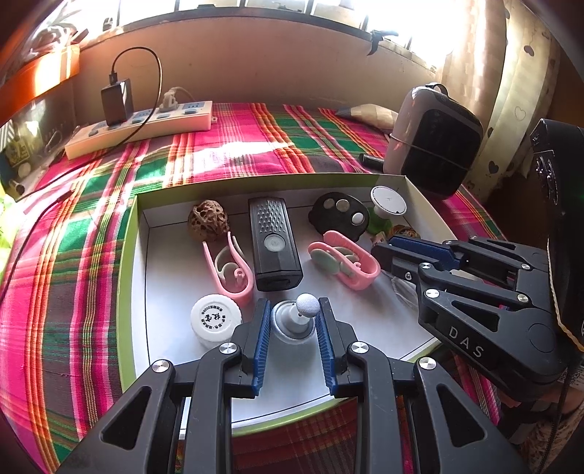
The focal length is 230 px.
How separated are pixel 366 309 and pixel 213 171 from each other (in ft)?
0.615

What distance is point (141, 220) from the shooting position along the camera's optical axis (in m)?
0.133

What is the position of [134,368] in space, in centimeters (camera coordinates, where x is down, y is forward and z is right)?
(5.7, 7.5, -7.4)

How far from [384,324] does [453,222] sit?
0.198m

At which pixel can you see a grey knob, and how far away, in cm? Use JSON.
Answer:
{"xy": [294, 321], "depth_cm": 11.0}

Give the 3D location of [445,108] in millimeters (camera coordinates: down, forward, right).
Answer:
(-146, 161, 161)

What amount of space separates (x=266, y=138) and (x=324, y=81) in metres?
0.294

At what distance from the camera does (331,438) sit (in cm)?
9.0

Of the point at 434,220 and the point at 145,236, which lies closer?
the point at 145,236

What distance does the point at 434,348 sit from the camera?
0.101 meters

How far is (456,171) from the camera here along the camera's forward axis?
0.209 meters

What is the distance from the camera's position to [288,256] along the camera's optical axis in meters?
0.132

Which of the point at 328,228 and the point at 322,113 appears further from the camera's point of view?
the point at 322,113

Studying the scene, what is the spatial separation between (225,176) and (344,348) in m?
0.184

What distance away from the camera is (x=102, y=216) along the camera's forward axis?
0.151 meters

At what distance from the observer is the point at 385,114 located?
36.1 cm

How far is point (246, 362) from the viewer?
73mm

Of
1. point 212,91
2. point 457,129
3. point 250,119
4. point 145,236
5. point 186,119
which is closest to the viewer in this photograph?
point 145,236
